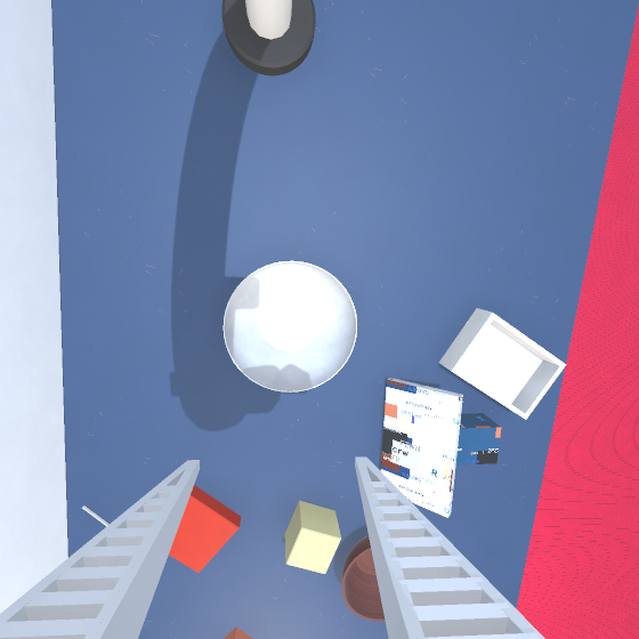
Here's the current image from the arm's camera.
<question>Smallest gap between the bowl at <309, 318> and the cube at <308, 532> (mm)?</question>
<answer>163 millimeters</answer>
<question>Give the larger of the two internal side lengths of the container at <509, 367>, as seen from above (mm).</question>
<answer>107 millimeters</answer>
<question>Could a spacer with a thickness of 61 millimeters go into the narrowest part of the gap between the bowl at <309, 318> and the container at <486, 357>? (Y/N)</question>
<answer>Y</answer>
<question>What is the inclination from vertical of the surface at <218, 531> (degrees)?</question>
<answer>90°</answer>
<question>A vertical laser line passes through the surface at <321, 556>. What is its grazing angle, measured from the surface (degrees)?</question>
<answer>90°</answer>
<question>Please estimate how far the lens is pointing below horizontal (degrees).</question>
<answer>78°</answer>
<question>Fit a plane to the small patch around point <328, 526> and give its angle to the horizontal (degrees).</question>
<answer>90°</answer>
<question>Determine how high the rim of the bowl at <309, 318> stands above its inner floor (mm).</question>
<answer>46 millimeters</answer>
